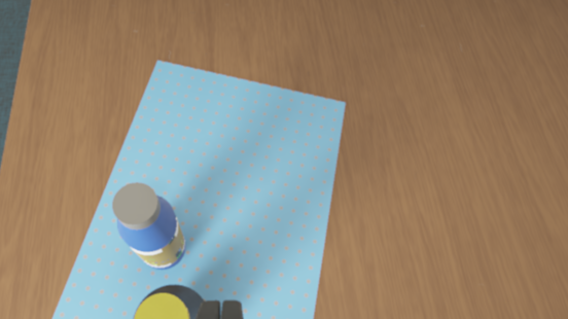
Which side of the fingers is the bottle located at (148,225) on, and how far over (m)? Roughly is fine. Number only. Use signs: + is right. -0.06
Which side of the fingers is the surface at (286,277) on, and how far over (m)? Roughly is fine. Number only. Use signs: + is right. 0.05
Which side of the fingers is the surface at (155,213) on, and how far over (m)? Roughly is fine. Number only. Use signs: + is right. -0.05
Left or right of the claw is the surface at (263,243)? right
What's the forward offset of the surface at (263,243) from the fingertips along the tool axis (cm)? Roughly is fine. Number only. 24
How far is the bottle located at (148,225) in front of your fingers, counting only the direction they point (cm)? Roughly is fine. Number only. 13
